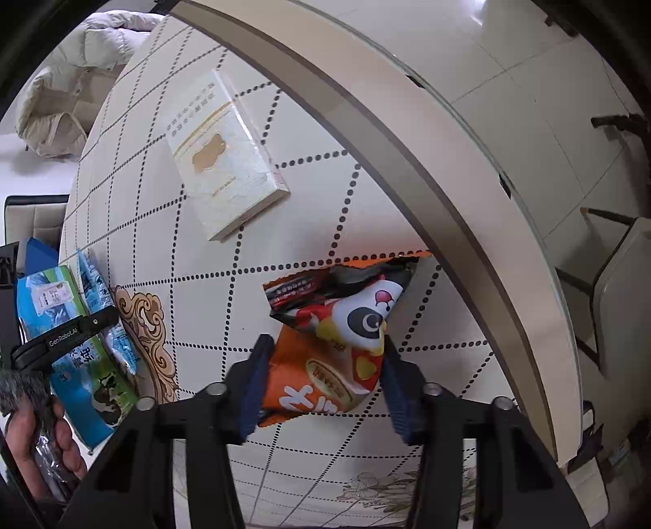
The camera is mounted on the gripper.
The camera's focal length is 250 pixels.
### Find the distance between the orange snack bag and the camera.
It's roughly 99 millimetres from the lens.

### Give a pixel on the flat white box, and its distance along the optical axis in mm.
x=225, y=158, 122 millimetres

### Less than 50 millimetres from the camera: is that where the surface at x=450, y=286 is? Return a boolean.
False

